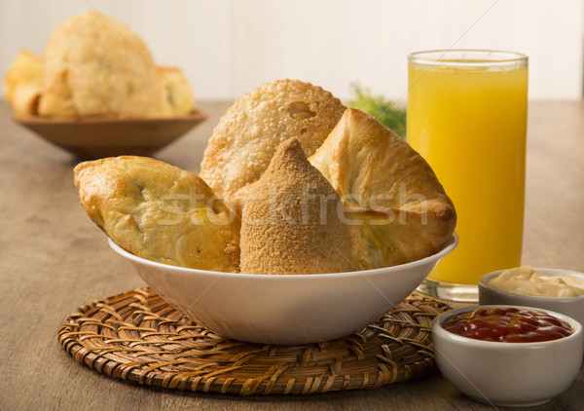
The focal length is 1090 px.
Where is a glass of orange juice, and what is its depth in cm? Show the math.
Location: (473, 157)
Edges: (465, 50), (475, 299)
Size in the image = sqrt((475 - 465)**2 + (299 - 50)**2) = 249 px
True size ~ 15.6 cm
Distance = focal length * true size / size in the image = 1090 * 15.6 / 249 = 68.3 cm
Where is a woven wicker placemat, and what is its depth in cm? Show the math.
Location: (237, 363)
Edges: (58, 340), (432, 357)
Size in the image = sqrt((432 - 58)**2 + (357 - 340)**2) = 374 px
True size ~ 19.6 cm
Distance = focal length * true size / size in the image = 1090 * 19.6 / 374 = 57.1 cm
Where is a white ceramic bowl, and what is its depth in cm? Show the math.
Location: (284, 297)
Edges: (159, 294), (454, 247)
Size in the image = sqrt((454 - 159)**2 + (294 - 247)**2) = 299 px
True size ~ 15.0 cm
Distance = focal length * true size / size in the image = 1090 * 15.0 / 299 = 54.7 cm
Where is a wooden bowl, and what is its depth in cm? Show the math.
Location: (110, 132)
Edges: (13, 119), (207, 115)
Size in the image = sqrt((207 - 13)**2 + (119 - 115)**2) = 194 px
True size ~ 18.9 cm
Distance = focal length * true size / size in the image = 1090 * 18.9 / 194 = 106.2 cm
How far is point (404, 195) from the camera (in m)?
0.59
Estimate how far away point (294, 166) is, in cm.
55.7
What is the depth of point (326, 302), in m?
0.54
